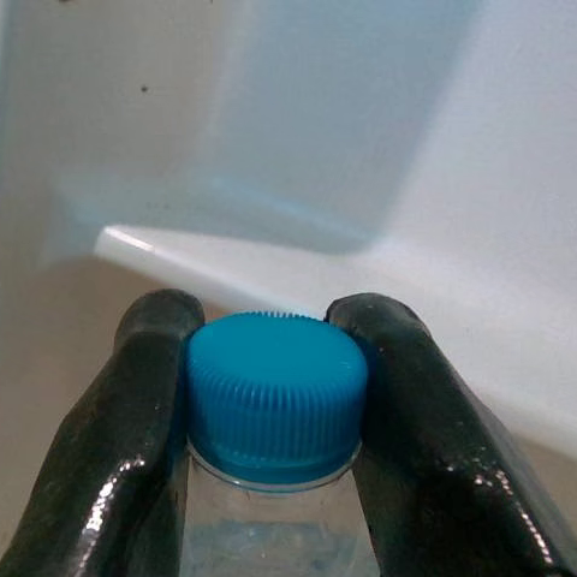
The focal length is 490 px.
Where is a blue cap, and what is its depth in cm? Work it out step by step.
Pixel: (275, 379)
Opposite edges: (189, 398), (363, 398)
Size in pixels = 363 - 189 = 174 px
Real size ≈ 2.5 cm
Depth = focal length × real size / size in pixels = 490 × 2.5 / 174 = 7.0 cm
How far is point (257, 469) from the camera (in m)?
0.07
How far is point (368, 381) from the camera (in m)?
0.07
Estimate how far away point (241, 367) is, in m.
0.07
